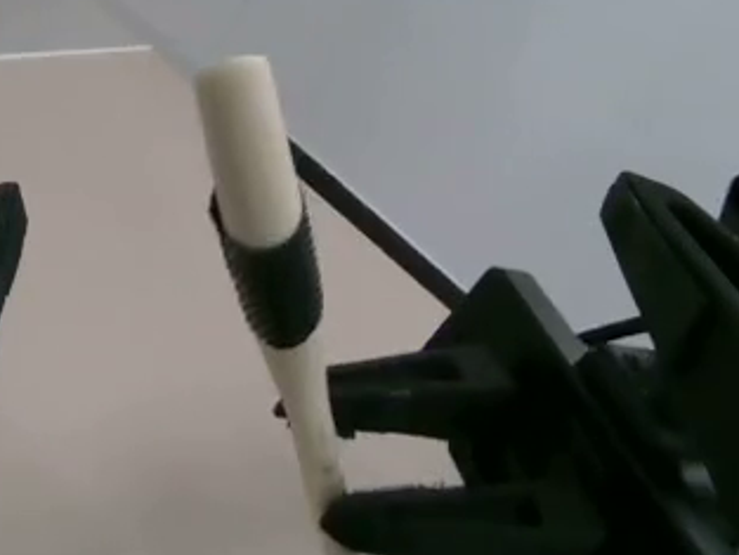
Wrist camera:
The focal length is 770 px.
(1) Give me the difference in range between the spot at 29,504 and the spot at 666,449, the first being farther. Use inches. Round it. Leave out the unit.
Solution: 8
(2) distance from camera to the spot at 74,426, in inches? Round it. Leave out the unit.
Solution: 17
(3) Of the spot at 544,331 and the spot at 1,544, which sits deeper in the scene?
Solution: spot at 1,544
